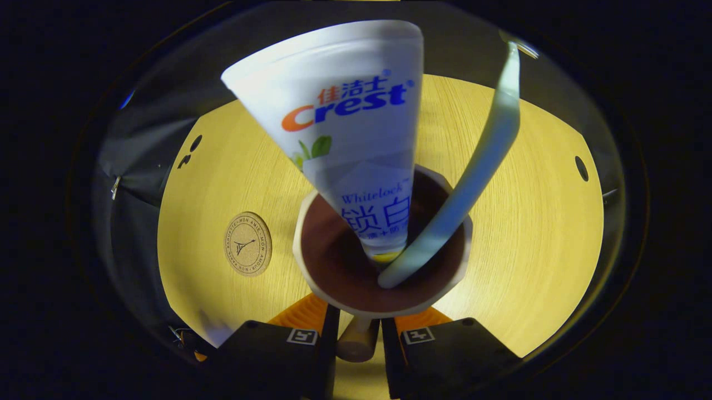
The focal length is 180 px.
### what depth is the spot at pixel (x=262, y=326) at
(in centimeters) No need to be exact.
~6cm

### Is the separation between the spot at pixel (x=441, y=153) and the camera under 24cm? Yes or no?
Yes

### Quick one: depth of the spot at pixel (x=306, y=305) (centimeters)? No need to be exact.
~10cm

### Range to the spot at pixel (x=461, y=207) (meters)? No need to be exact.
~0.07m

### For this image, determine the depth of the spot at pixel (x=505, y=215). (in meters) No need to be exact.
~0.16m

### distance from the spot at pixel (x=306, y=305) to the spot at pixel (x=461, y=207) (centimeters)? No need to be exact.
~11cm

